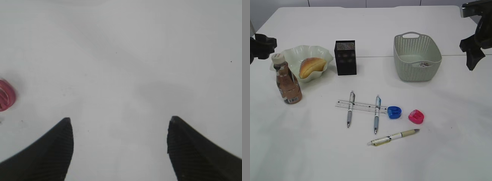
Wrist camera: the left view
> Along the approach direction, how far is the pink sharpener seen at (6,95) past the fingertips in meters?
It's 0.130 meters.
> Which direction and how far sideways to align the fingertips with the pink sharpener seen at (6,95) in meters?
Looks like 0.153 meters left.
